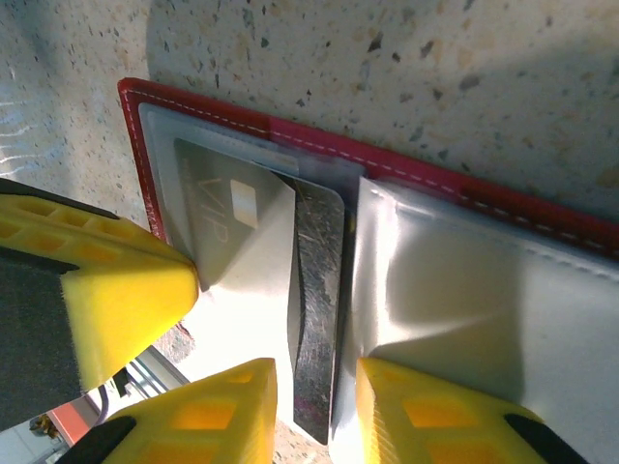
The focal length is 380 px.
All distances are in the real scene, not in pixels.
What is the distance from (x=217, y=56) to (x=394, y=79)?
0.152ft

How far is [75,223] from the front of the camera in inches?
4.61

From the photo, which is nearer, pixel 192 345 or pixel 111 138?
pixel 111 138

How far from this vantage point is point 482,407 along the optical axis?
0.213 feet

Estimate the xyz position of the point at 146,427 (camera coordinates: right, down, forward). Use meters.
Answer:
(-0.026, 0.031, 0.060)

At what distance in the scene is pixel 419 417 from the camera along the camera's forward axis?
0.070 m

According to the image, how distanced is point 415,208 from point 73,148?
0.574 feet

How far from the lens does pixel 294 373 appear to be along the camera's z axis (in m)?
0.114

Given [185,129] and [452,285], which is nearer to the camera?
[452,285]

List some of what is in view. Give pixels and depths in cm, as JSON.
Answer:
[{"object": "card holder", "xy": [406, 166], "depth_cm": 6.5}, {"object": "pale card", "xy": [242, 242], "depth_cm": 10.4}, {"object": "dark card", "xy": [314, 320], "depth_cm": 9.6}]

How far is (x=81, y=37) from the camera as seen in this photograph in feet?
0.413

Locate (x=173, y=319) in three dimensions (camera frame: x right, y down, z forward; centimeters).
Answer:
(-4.3, 2.6, 11.7)

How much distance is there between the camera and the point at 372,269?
0.075m

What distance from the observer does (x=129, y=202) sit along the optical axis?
0.517 ft

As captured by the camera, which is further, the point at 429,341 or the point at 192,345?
the point at 192,345

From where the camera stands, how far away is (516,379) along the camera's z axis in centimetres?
6.5

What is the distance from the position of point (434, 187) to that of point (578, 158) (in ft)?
0.066

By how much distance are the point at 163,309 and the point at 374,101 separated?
0.086 meters
